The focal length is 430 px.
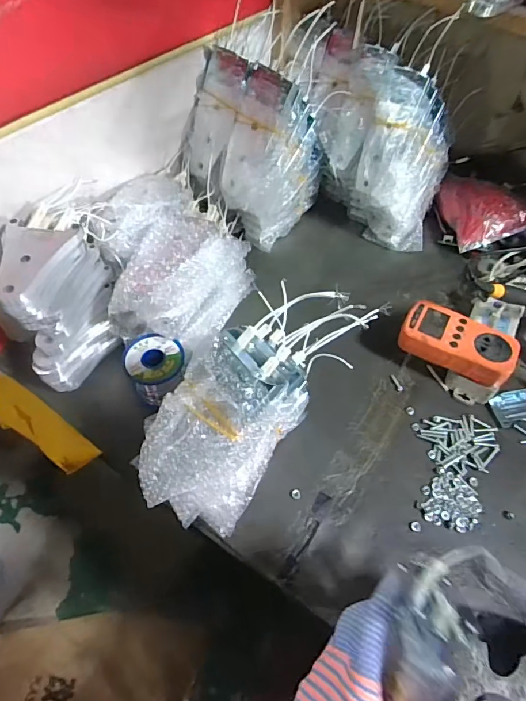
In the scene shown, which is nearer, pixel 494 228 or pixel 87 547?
pixel 494 228

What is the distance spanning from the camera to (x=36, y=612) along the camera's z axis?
1.04 m

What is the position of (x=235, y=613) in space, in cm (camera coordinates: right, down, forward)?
(-6.4, 62.7, 103.3)

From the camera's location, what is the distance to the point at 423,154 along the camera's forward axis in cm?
59.6

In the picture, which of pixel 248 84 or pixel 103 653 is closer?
pixel 248 84

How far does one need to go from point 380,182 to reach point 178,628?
1064 millimetres

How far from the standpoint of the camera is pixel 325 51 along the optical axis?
623mm

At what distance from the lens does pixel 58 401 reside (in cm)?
50.6

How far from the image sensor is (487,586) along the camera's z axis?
0.28m

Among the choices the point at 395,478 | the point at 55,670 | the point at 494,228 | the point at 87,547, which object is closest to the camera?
the point at 395,478

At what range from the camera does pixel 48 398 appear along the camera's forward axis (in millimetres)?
505

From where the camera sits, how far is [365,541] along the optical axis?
42.7cm

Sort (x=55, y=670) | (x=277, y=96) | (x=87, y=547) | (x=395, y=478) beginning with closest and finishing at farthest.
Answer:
(x=395, y=478) < (x=277, y=96) < (x=55, y=670) < (x=87, y=547)

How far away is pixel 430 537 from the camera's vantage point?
427mm

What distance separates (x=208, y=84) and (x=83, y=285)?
32.0 cm

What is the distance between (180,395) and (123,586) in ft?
3.10

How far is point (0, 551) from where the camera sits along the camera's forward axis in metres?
1.08

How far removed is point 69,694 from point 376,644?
84.9 centimetres

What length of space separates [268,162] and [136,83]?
0.572 ft

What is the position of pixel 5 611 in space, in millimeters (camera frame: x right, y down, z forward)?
(-605, 613, 1033)

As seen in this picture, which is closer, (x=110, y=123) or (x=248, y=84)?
(x=110, y=123)

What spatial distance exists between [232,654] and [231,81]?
45.05 inches

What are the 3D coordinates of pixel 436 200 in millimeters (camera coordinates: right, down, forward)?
(292, -253, 710)
